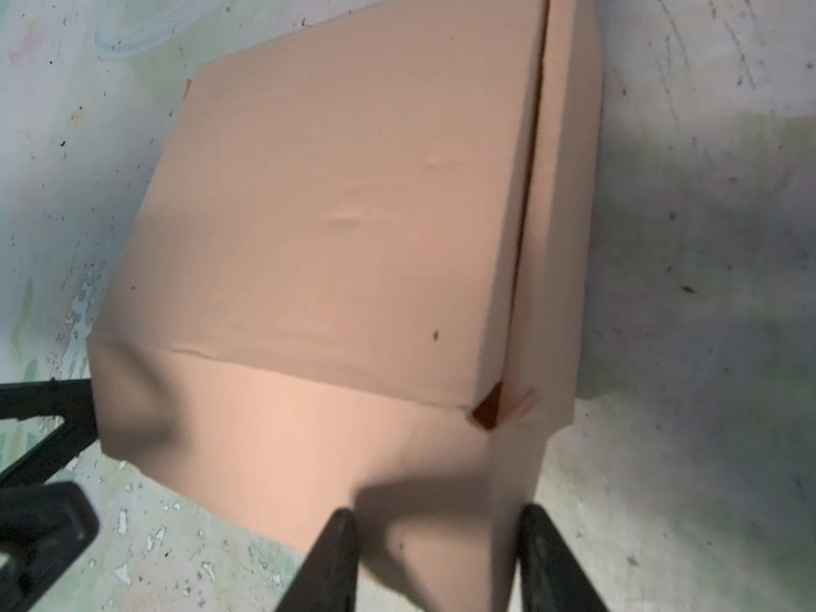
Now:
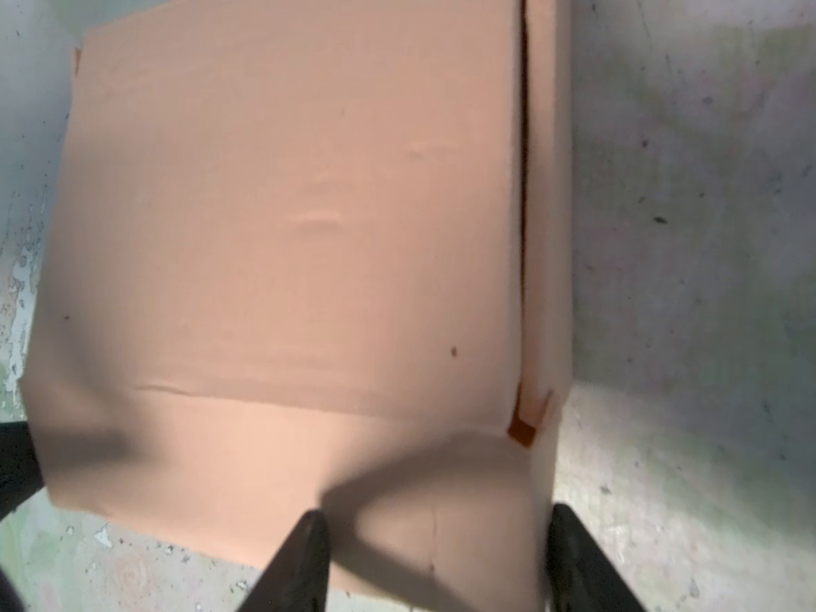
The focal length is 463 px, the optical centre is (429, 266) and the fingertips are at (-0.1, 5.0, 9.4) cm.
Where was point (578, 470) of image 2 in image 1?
[604, 538]
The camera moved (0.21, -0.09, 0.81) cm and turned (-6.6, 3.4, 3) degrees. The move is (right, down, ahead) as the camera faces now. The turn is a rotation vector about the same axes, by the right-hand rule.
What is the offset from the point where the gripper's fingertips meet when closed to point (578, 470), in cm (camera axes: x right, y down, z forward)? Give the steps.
Match in image 1: (604, 538)
Lens distortion: small, but non-square pixels can throw off triangulation
Depth ≈ 13.1 cm
Right of the camera ≈ 4.2 cm
Down from the camera ≈ 5.4 cm
From the fingertips = (right, down, depth) - fingertips = (4.2, 5.4, 13.1) - (-0.1, 5.0, 9.4) = (4.3, 0.4, 3.7) cm
Between the fingers? no
